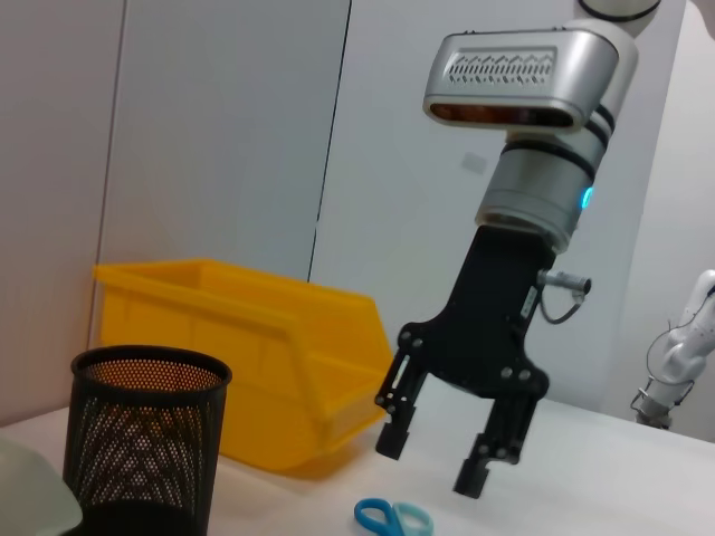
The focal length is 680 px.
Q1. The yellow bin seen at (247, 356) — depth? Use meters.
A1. about 0.490 m

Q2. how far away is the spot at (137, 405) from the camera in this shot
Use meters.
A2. about 0.331 m

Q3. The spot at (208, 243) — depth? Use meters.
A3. about 0.713 m

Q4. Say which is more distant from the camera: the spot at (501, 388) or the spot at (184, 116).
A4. the spot at (184, 116)

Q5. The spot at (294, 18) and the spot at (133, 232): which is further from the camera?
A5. the spot at (294, 18)

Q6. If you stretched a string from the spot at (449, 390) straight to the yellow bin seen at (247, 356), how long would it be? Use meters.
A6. about 0.357 m

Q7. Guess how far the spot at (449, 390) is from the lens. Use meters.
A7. about 0.784 m

